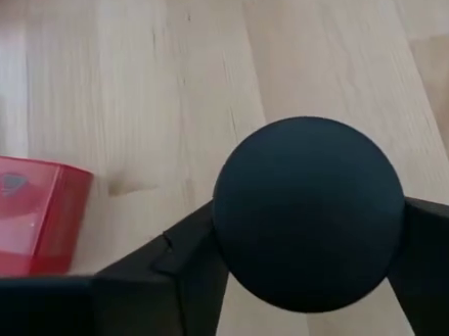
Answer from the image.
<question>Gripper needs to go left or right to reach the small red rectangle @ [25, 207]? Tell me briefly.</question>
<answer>Confirmed: left.</answer>
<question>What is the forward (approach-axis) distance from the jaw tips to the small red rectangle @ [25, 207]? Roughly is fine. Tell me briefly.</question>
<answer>Still 43 mm.</answer>
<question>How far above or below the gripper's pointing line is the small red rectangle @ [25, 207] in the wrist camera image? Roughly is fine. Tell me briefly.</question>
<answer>A correction of 25 mm down.</answer>
